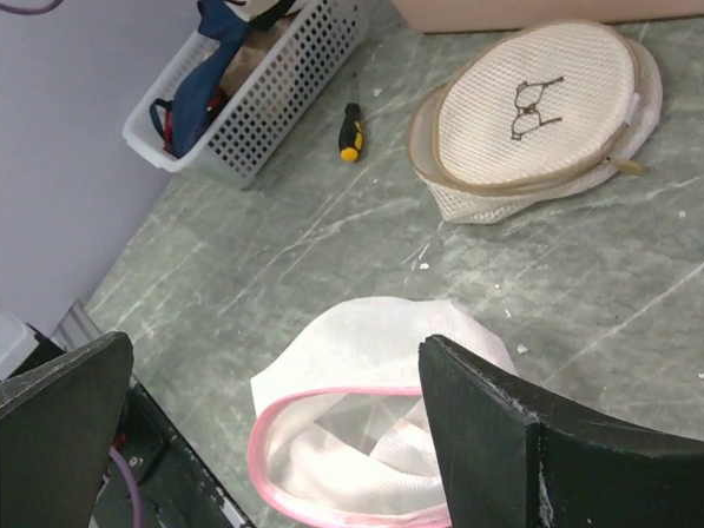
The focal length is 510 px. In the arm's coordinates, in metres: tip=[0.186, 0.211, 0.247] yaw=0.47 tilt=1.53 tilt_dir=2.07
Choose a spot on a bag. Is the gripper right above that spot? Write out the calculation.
Bag: pixel (540, 118)
Going straight down, the gripper lands at: (532, 505)
Offset right in the image ≈ 0.088 m
Offset up in the image ≈ 0.267 m
Image right, in the arm's axes = (cos(yaw), sin(yaw)) = (cos(0.47), sin(0.47)) = (0.892, 0.453)
Image up, in the arm's axes = (-sin(yaw), cos(yaw)) = (-0.453, 0.892)
Move = offset right · image right + offset up · image up = 0.088 · (0.892, 0.453) + 0.267 · (-0.453, 0.892) = (-0.042, 0.278) m
Target = tip + move = (0.186, 0.211) + (-0.042, 0.278) = (0.144, 0.489) m
Distance to move = √((-0.042)² + 0.278²) = 0.281 m
Lined up (within 0.02 m)? 0.281 ≥ 0.02, so no
